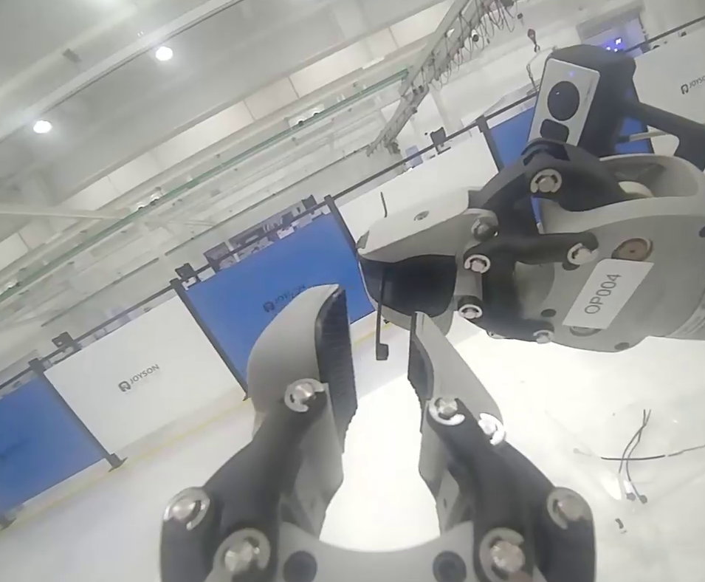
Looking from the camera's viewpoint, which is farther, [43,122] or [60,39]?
[43,122]

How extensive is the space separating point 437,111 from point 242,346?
4.558m

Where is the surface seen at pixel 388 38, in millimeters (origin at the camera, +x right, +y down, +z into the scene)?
(525, -3667, 5322)

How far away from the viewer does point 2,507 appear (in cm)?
334.4

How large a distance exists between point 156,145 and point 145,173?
0.447m

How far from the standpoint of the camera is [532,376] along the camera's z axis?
1.366 feet

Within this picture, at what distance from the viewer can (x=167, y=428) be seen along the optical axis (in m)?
3.378

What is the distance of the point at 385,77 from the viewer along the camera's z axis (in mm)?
5718

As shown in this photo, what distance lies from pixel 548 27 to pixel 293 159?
395.2 cm

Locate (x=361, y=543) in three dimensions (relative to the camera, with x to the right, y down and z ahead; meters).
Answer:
(0.007, 0.246, 0.319)

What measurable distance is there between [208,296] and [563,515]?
3265 millimetres

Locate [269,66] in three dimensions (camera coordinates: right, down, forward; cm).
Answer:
(-113.6, -306.4, 511.7)

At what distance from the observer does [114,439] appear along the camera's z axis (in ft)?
10.837

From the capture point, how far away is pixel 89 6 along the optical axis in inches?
146.51

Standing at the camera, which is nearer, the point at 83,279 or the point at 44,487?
the point at 44,487

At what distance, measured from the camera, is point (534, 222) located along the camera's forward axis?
0.128 meters

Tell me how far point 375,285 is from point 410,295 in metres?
0.015

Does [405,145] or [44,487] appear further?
[405,145]

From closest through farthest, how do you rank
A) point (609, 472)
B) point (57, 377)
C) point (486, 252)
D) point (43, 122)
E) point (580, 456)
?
point (486, 252) → point (609, 472) → point (580, 456) → point (57, 377) → point (43, 122)

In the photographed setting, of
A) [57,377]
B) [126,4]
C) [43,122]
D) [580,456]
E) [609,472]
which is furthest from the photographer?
[43,122]

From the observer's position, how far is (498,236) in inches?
5.11

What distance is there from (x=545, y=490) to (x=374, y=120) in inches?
254.69

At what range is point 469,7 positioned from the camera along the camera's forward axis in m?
4.873
